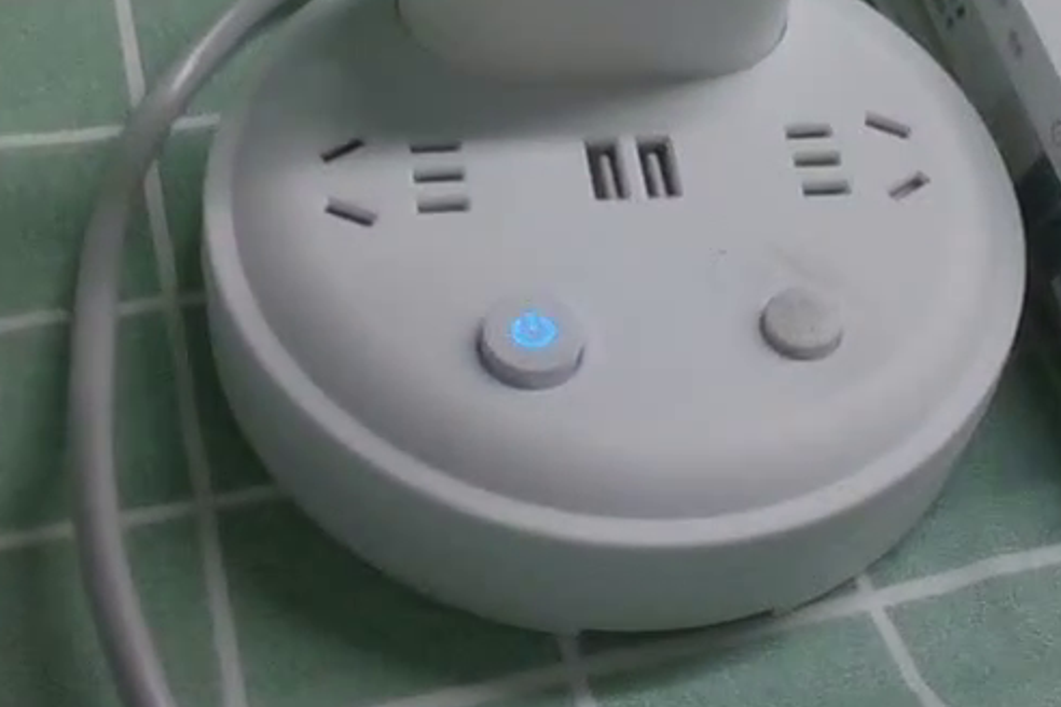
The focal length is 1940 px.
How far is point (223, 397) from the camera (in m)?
0.316
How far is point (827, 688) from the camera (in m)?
0.293
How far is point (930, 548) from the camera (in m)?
0.313
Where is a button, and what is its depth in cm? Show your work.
Pixel: (527, 341)
Edge pixels: (479, 352), (582, 340)
Size in the image = √((582 − 479)² + (352 − 340)²) = 104 px
Actual size ≈ 1.5 cm
Depth = focal length × actual size ÷ size in the image = 1940 × 1.5 ÷ 104 = 28.0 cm
